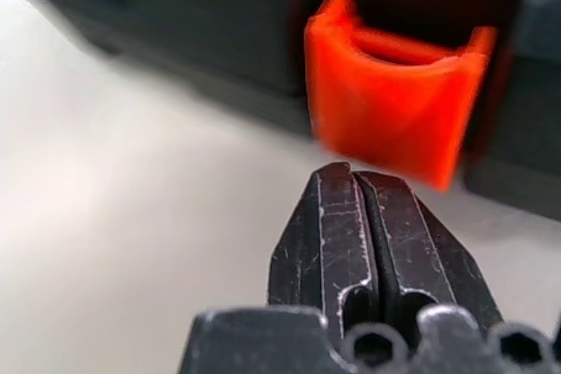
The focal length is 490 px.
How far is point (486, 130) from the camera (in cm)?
8.4
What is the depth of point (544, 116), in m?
0.076
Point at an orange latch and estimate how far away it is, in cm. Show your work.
Pixel: (392, 96)
Endpoints: (307, 60), (470, 110)
Span in the image = sqrt((470 - 307)**2 + (110 - 60)**2) = 170 px
True span ~ 2.9 cm
Depth = focal length * true span / span in the image = 490 * 2.9 / 170 = 8.4 cm
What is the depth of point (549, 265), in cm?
10.7
